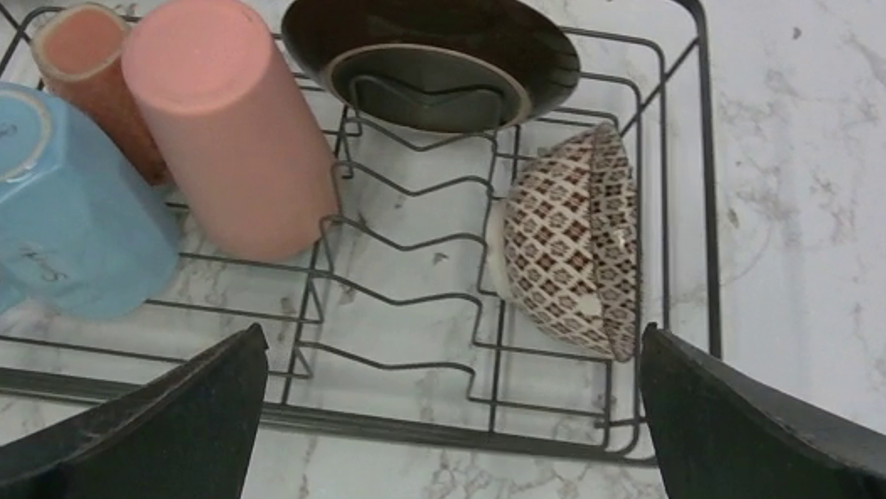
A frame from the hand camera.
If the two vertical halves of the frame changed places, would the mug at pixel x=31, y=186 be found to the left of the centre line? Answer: No.
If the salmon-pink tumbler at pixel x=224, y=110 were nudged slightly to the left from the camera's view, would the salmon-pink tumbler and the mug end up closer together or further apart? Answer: Closer together.
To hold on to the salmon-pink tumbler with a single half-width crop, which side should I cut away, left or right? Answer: Right.
